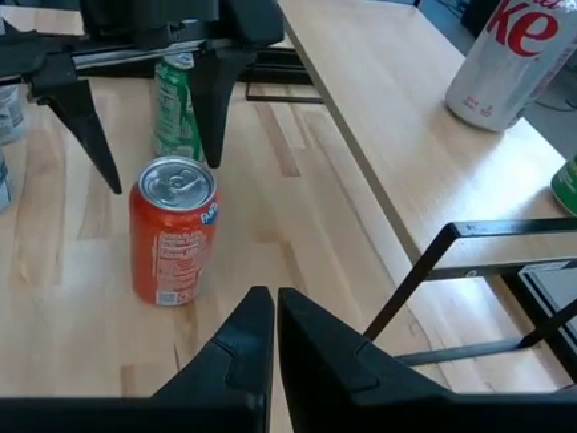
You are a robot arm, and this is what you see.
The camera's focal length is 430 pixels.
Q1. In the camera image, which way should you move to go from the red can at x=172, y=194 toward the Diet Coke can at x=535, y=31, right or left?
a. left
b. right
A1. b

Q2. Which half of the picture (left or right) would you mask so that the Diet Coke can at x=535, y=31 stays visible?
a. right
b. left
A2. b

